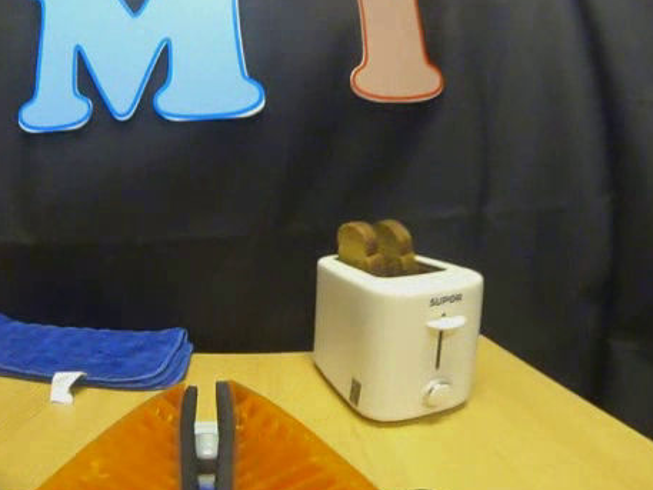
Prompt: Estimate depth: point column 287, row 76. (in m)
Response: It's roughly 0.593 m from the lens.

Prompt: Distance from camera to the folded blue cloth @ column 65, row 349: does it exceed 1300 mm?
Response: No.

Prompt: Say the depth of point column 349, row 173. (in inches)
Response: Close to 25.1 in.

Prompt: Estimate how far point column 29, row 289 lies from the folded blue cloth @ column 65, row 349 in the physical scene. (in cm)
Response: 14.0 cm or so.

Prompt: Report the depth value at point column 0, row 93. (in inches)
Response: Maybe 19.7 in.

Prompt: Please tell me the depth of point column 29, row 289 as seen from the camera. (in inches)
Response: Depth: 22.7 in.

